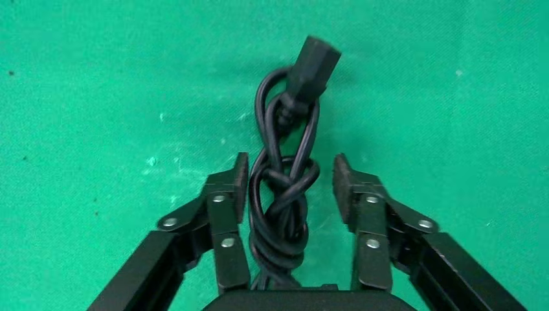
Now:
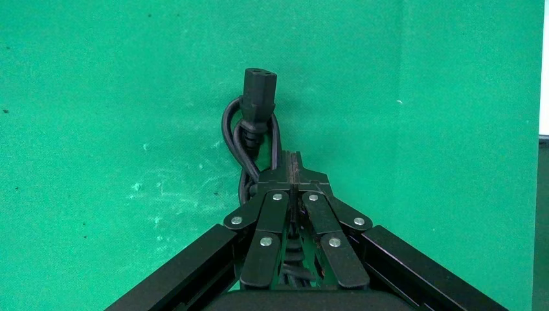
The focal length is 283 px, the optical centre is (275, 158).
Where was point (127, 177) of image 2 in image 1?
[141, 151]
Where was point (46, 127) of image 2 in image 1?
[53, 91]
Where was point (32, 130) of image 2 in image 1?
[38, 94]
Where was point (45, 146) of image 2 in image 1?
[53, 112]
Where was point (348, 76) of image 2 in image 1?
[398, 42]
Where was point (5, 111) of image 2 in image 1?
[11, 72]
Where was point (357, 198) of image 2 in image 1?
[399, 184]
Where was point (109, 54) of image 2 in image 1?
[123, 9]
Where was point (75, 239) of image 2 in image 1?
[85, 216]
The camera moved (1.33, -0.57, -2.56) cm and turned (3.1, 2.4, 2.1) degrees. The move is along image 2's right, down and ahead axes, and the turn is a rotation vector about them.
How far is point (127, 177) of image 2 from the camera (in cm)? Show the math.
In image 1: (141, 151)
Lens distortion: small
Corrected for the turn = (141, 151) rotated by (-3.1, -2.4, -2.1) degrees = (126, 172)
Shift in y = 172 - 177 = -5 px, too small to triangulate
Depth by eye ≈ 21.2 cm
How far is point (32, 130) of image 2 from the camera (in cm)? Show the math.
In image 1: (38, 94)
Lens distortion: small
Corrected for the turn = (38, 94) rotated by (-3.1, -2.4, -2.1) degrees = (18, 117)
Shift in x = 18 - 32 = -14 px
Pixels from centre = 18 - 275 = -257 px
Depth = (focal length · move right - pixels from centre · move ahead) / shift = (283 · 1.33 - (-257) · (-2.56)) / (-14) = (376.39 - 657.92) / (-14) = -281.53 / (-14) = 20.1 cm
